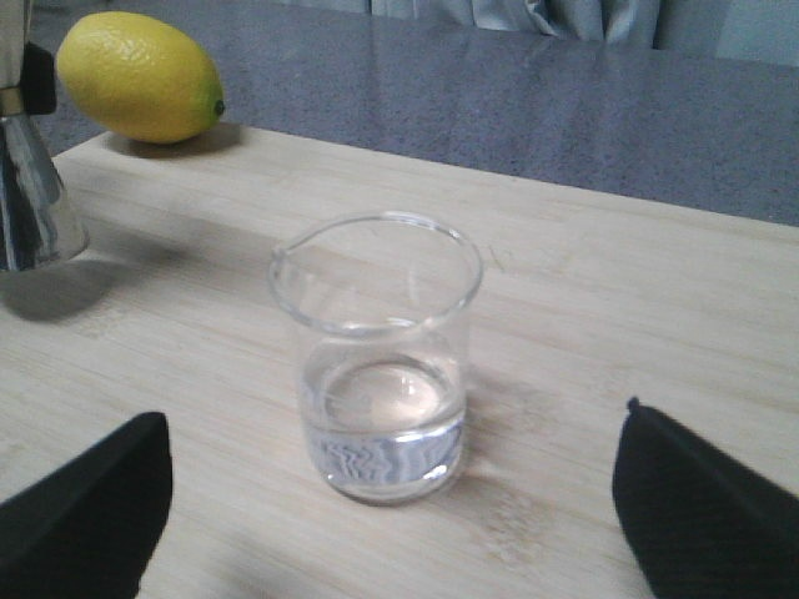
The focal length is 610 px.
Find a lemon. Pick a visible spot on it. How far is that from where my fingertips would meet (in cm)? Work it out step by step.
Where the fingertips would meet: pixel (407, 451), depth ≈ 11.7 cm
Lemon: pixel (134, 74), depth ≈ 30.1 cm
Forward = object depth - fingertip depth = 30.1 - 11.7 = 18.4 cm
Right of the fingertips ≈ -13.2 cm
Down from the fingertips ≈ -13.5 cm
Distance = √(forward² + right² + down²) = √(18.4² + (-13.2)² + (-13.5)²) = 26.4 cm
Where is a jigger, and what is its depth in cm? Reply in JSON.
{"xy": [43, 231], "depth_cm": 21.0}
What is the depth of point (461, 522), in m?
0.150
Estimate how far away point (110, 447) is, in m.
0.095
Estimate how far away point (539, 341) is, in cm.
20.4
